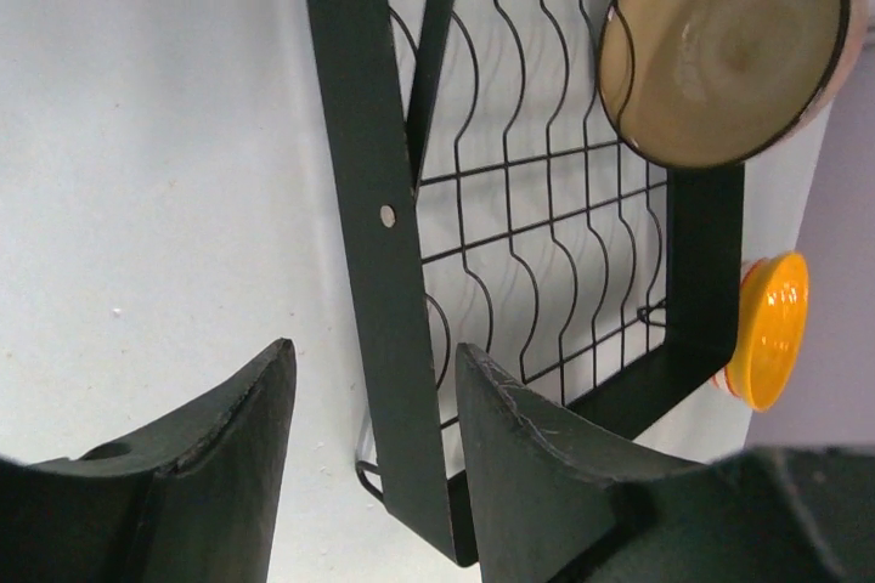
After a quarter turn to the right, which edge would the brown bowl located at <723, 72> be closer to, the top or bottom?
=> bottom
Someone sees this photo reflected in a mirror. Which half, right or left, should they look at to find the brown bowl located at <723, 72>?
=> left
